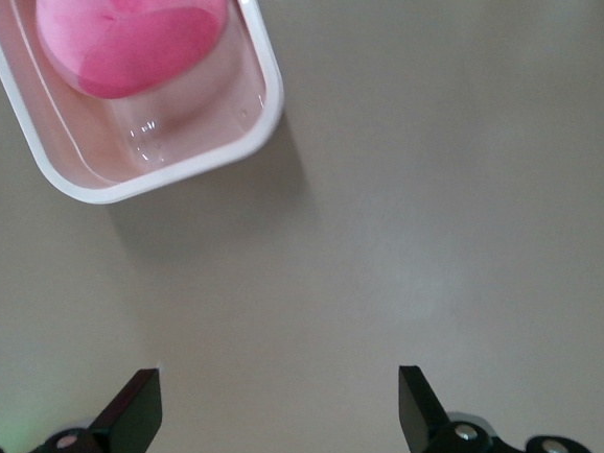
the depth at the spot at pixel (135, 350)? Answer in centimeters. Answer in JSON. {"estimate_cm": 53.9}
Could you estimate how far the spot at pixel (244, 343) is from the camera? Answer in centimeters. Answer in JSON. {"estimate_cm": 52.7}
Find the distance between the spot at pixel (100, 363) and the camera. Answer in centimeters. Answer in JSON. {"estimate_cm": 54.4}
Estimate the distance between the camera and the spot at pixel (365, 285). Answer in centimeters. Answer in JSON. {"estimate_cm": 50.7}
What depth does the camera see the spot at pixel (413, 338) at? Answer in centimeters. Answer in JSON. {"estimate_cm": 51.2}
